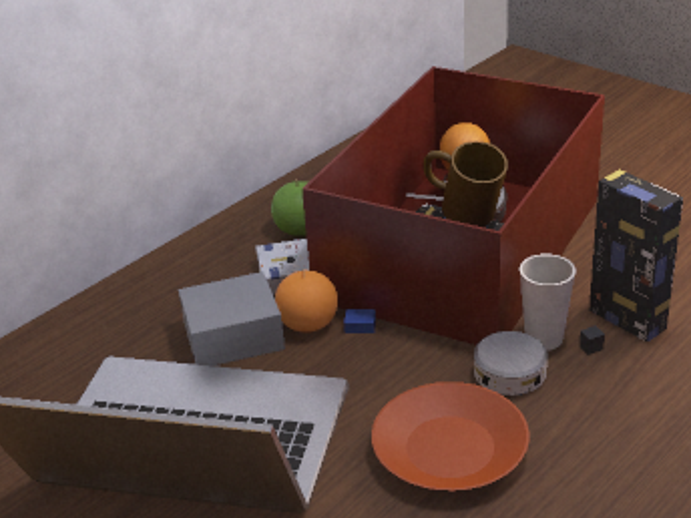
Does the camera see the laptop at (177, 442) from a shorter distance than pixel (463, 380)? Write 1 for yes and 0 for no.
1
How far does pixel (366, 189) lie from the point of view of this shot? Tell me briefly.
Looking through the camera, pixel (366, 189) is about 1.54 meters away.
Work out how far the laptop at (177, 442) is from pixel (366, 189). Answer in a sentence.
The Euclidean distance from the laptop at (177, 442) to pixel (366, 189) measures 0.57 meters.
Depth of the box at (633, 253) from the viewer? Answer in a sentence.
Seen from the camera, the box at (633, 253) lies at a depth of 1.32 meters.
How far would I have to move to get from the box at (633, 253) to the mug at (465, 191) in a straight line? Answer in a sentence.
A string stretched from the box at (633, 253) to the mug at (465, 191) would measure 0.22 meters.
